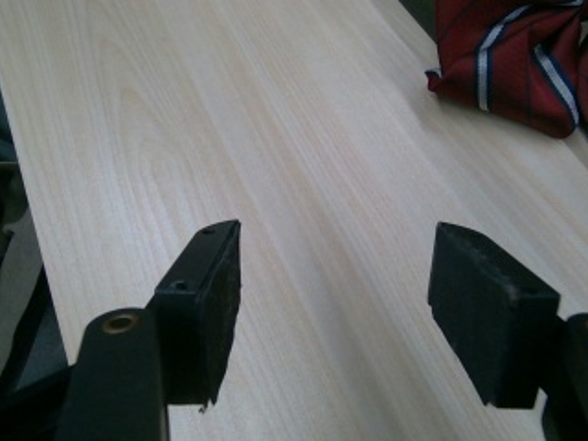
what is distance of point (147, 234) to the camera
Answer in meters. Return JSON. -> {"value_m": 0.196}
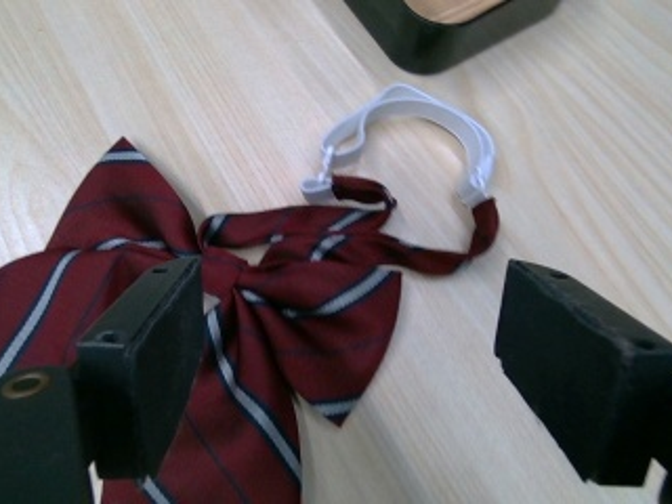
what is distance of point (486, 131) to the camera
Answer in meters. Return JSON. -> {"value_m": 0.201}
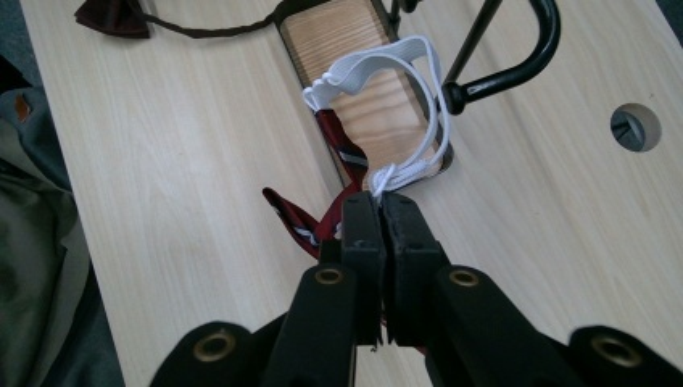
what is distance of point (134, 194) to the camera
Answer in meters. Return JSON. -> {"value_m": 0.316}
